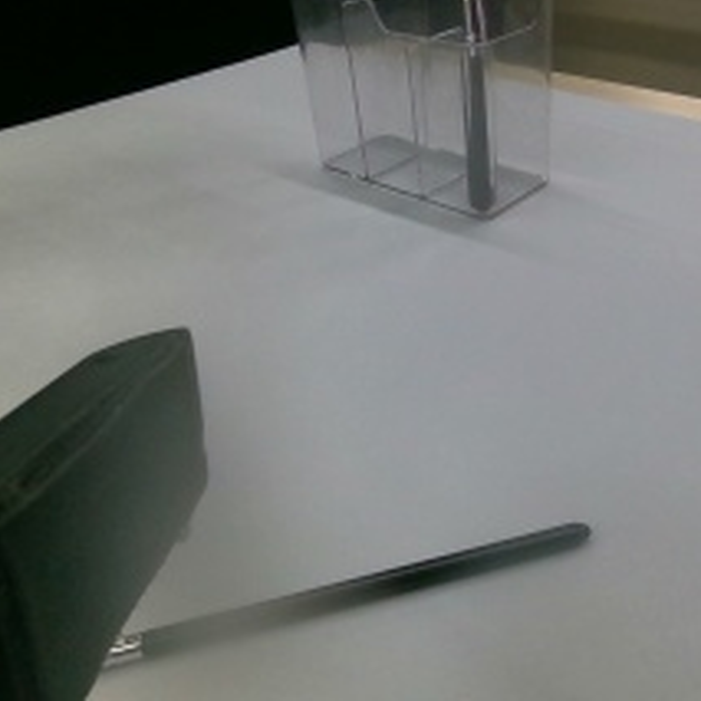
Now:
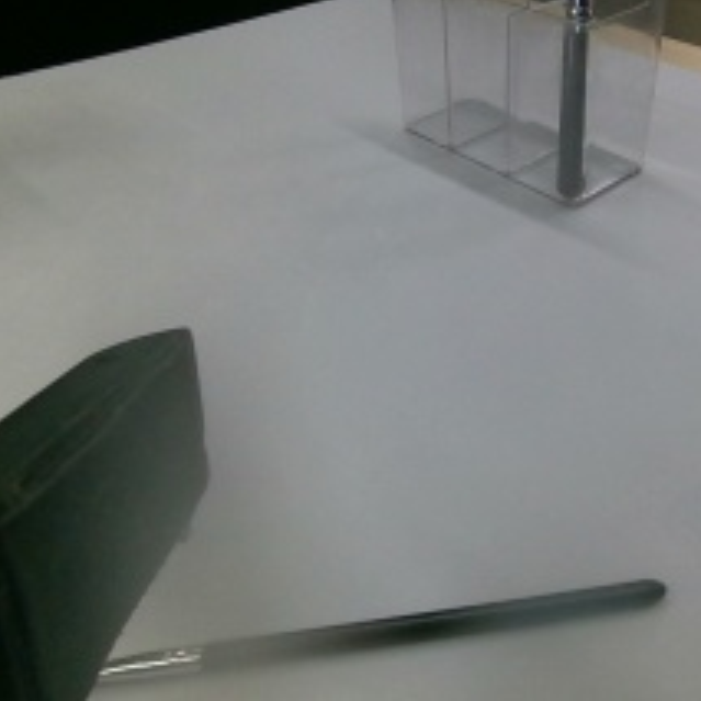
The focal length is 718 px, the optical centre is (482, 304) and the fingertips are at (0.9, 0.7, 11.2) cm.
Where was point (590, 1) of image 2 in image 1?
[482, 28]
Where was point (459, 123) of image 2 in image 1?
[374, 156]
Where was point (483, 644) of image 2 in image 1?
[432, 596]
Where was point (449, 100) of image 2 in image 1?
[362, 137]
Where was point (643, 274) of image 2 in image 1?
[556, 271]
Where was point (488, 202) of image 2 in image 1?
[405, 222]
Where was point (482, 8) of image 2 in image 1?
[383, 44]
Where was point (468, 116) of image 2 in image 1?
[382, 150]
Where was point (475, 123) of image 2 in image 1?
[389, 155]
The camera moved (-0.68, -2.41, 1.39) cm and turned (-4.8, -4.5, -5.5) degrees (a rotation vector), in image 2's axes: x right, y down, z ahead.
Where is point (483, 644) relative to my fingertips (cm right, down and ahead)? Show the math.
Match in image 1: (432, 596)
Lens distortion: small
With the camera's turn undone = (432, 596) rotated by (4.8, 4.5, 5.5) degrees = (465, 524)
Parallax in y = 524 - 644 = -120 px
Pixels from centre = 524 - 304 = 220 px
Depth = (focal length * move down - pixels from centre * move ahead) / parallax = (718 * (-2.41) - 220 * 1.39) / (-120) = (-1730.38 - 305.8) / (-120) = -2036.18 / (-120) = 17.0 cm
Right of the camera = (x - centre x) * depth / focal length = (483 - 482) * 17.0 / 718 = 0.0 cm
Down from the camera = (y - centre y) * depth / focal length = (644 - 304) * 17.0 / 718 = 8.1 cm
From the fingertips = (right, down, depth) - fingertips = (0.0, 8.1, 17.0) - (0.9, 0.7, 11.2) = (-0.9, 7.4, 5.8) cm
Is that point where the fingertips would close? no
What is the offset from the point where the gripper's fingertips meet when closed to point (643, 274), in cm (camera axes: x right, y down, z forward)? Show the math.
Match in image 1: (556, 271)
Lens distortion: small
With the camera's turn undone = (556, 271) rotated by (4.8, 4.5, 5.5) degrees = (620, 220)
Parallax in y = 220 - 274 = -54 px
Pixels from centre = 220 - 304 = -84 px
Depth = (focal length * move down - pixels from centre * move ahead) / parallax = (718 * (-2.41) - (-84) * 1.39) / (-54) = (-1730.38 - (-116.76)) / (-54) = -1613.62 / (-54) = 29.9 cm
Right of the camera = (x - centre x) * depth / focal length = (643 - 482) * 29.9 / 718 = 6.7 cm
Down from the camera = (y - centre y) * depth / focal length = (274 - 304) * 29.9 / 718 = -1.2 cm
From the fingertips = (right, down, depth) - fingertips = (6.7, -1.2, 29.9) - (0.9, 0.7, 11.2) = (5.8, -1.9, 18.7) cm
Is that point where the fingertips would close? no
